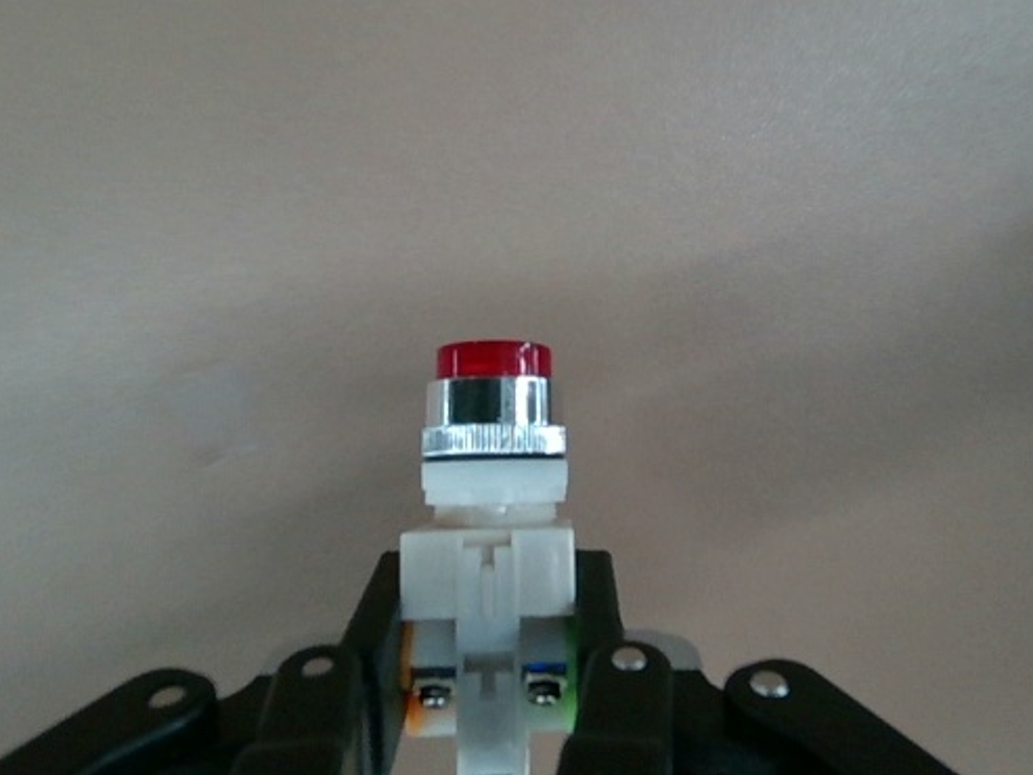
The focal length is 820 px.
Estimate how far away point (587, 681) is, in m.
0.113
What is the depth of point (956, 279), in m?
0.237
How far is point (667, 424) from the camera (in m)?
0.246
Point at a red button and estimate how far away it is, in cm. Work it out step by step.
Pixel: (491, 357)
Opposite edges: (438, 359), (549, 357)
Size in pixels = √((549 − 438)² + (359 − 357)²) = 111 px
Actual size ≈ 2.2 cm
Distance from the camera = focal length × actual size ÷ size in pixels = 820 × 2.2 ÷ 111 = 16.3 cm
